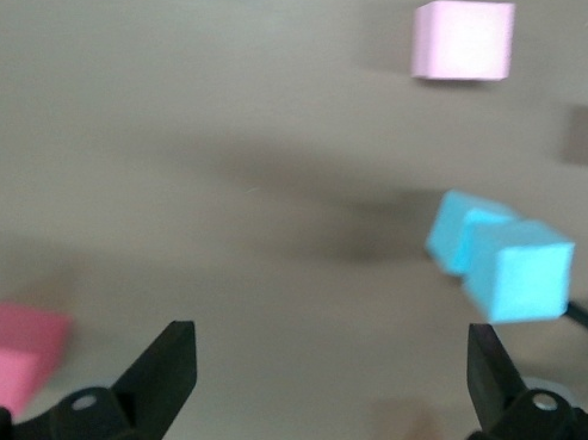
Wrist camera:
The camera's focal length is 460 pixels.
1. gripper pushed 15 cm where it points... still short of the pink-red cube at pixel (20,339)? Return a boolean.
true
2. For a straight-on approach to the pink-red cube at pixel (20,339), what lateral and vertical repositioning does the gripper need first?
26.5 cm left and 10.1 cm down
3. You're trying to reach the blue block at pixel (519,276). Move left or right?
right
4. Say the depth of the blue block at pixel (519,276).
32.7 cm
